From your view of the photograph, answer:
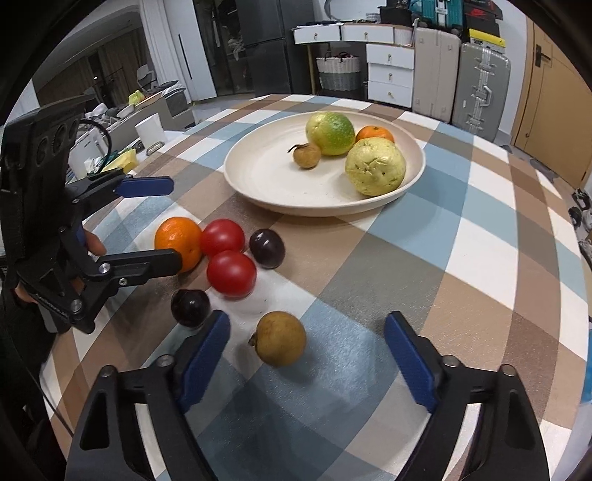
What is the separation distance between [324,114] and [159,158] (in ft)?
1.026

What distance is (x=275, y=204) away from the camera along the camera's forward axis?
6.01 inches

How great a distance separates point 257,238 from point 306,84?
224.7 centimetres

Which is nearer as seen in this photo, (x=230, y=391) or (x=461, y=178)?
(x=230, y=391)

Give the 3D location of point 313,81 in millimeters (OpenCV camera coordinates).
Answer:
(65, -1598, 1623)

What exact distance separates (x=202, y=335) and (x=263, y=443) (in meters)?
0.070

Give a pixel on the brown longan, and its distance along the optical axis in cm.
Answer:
(279, 343), 10.0 cm

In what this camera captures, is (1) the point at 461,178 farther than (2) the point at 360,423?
Yes

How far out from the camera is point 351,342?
12.0 centimetres

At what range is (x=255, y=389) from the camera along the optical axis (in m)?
0.109

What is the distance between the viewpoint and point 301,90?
5.681ft

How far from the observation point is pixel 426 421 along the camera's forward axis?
3.36 inches

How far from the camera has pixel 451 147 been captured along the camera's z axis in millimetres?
240

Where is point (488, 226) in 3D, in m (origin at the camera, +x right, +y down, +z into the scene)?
(0.164, -0.027, 0.156)

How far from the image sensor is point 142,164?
12.87 inches

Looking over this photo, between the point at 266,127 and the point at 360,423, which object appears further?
the point at 266,127

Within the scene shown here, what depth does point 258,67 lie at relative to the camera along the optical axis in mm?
1621

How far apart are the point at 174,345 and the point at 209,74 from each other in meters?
3.318
